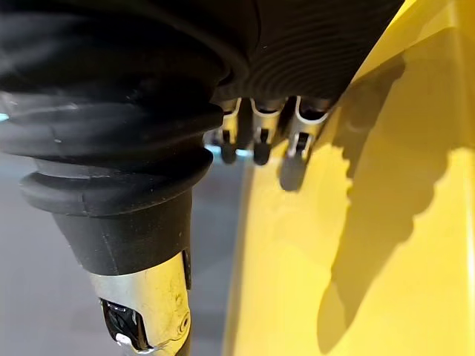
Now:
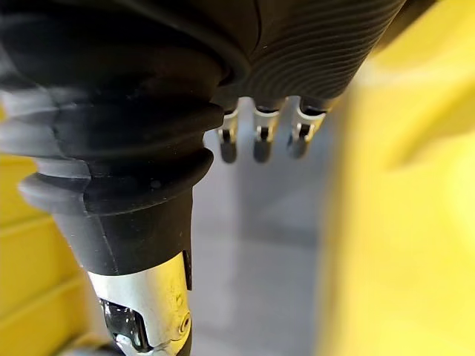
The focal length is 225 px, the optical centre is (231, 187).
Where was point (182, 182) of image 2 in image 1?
on the gripper
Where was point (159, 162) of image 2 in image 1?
on the gripper
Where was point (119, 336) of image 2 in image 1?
on the gripper
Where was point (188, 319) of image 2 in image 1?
on the gripper
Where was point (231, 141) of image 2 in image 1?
on the gripper
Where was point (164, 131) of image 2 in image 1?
on the gripper
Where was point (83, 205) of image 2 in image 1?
on the gripper
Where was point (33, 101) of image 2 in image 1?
on the gripper
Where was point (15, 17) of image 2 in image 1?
on the gripper
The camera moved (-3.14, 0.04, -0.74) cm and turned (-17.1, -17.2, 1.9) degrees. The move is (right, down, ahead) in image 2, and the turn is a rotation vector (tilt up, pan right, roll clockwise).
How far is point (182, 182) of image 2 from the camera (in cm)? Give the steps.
In image 1: it moves with the camera, so can't triangulate
Depth ≈ 6.3 cm
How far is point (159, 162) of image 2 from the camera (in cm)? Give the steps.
In image 1: it moves with the camera, so can't triangulate
Depth ≈ 6.1 cm
